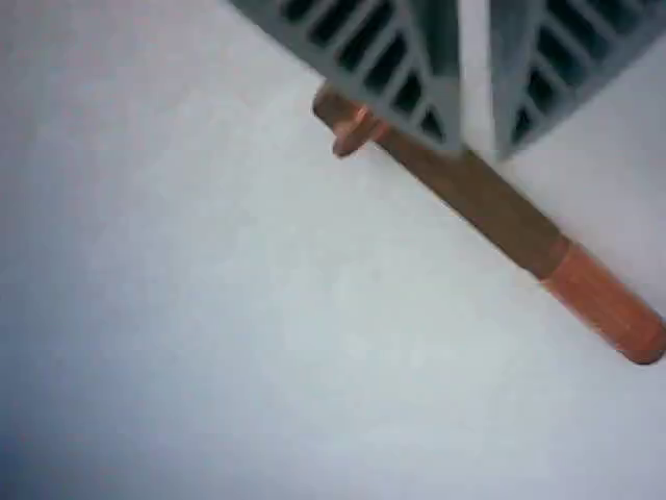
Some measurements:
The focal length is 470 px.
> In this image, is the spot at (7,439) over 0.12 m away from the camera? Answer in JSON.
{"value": true}
